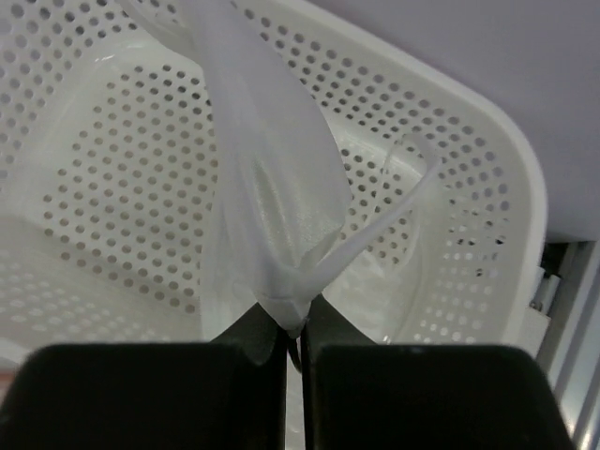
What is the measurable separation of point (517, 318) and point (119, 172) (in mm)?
282

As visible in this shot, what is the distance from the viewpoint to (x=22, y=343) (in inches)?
9.74

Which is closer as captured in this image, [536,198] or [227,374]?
[227,374]

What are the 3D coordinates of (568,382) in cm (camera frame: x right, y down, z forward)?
(23.2, 13.4, 31.1)

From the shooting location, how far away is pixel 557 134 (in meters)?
0.23

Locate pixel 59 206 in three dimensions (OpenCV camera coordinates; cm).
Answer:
(-16.9, -1.4, 25.7)

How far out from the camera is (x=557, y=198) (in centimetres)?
29.3

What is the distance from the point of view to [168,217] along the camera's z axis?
0.27 meters

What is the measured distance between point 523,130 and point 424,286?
0.434 ft

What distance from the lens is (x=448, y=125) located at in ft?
0.78

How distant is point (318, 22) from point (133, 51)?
0.495ft

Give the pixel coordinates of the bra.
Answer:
(268,187)

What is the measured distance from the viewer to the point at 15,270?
0.836 feet

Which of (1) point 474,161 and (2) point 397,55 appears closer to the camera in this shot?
(2) point 397,55

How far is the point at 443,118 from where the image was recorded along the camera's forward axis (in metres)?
0.24

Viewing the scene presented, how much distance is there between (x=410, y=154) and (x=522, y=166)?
8.3 centimetres

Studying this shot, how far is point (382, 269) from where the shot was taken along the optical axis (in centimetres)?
29.6

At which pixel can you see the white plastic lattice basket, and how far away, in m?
(487, 160), 0.240 m

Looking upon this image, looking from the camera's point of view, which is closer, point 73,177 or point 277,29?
point 277,29
